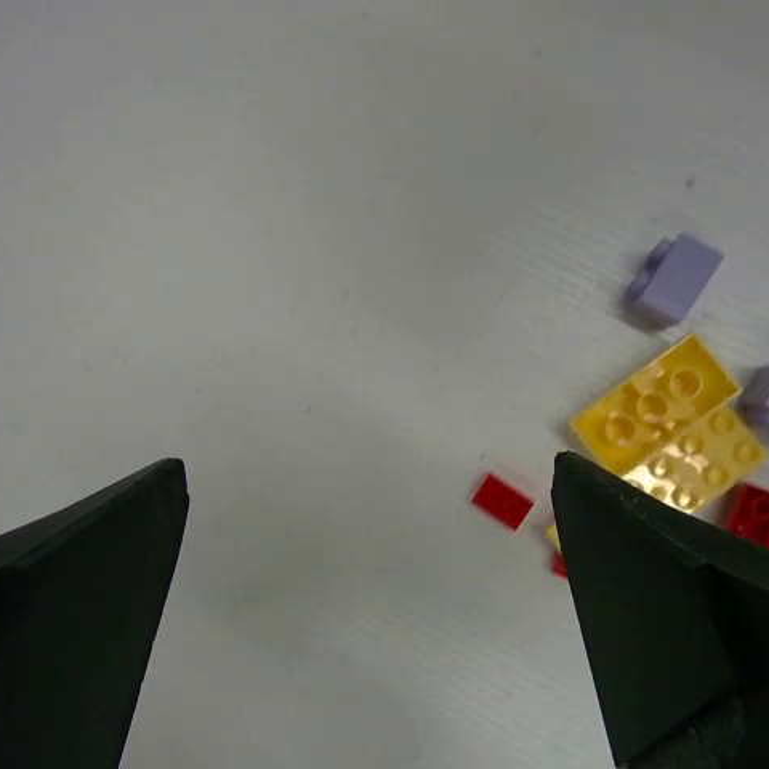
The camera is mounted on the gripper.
1. gripper left or right of the tiny red tile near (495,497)?
left
2. Down or up: in the picture, where is the tiny red tile compared with the pale purple lego near (681,265)?
down
3. Is the gripper's fingertip position short of the pale purple lego near (681,265) after moving 7 in forward?
No.
4. Would a person carrying the pale purple lego near (681,265) over to the tiny red tile have to move it toward the right or the left side of the photo?
left
